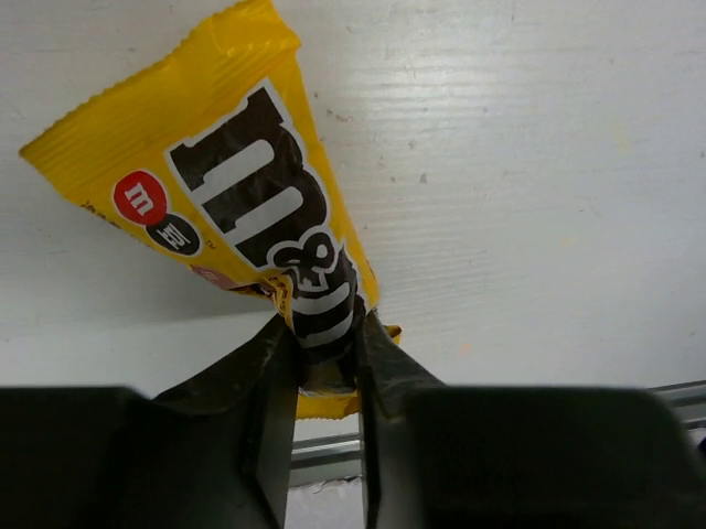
Prompt: Next, the distance between pixel <118, 366> and pixel <680, 50>. I need it in metres. Leave out the unit.
Response: 0.209

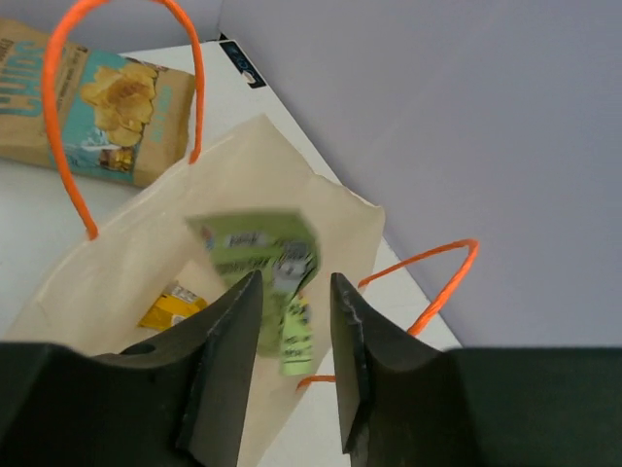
Prompt: Next, the distance between pixel <480, 218> and pixel <604, 49>. I need it in metres. Leave out the unit.
Response: 0.219

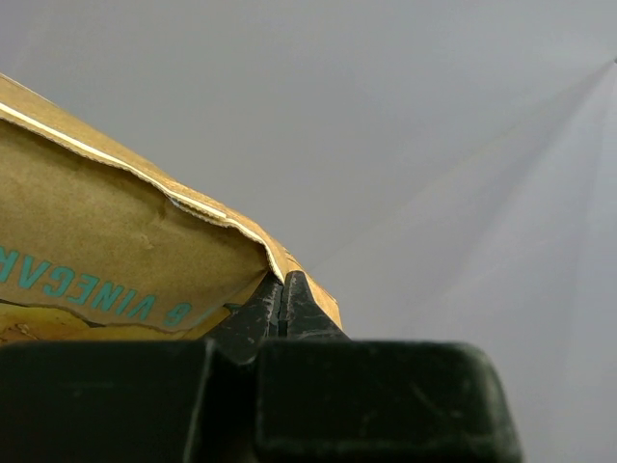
Prompt: Next, the distance between pixel <146, 127> and pixel <510, 172>. I need it in metres. Leave out the unit.
Response: 0.749

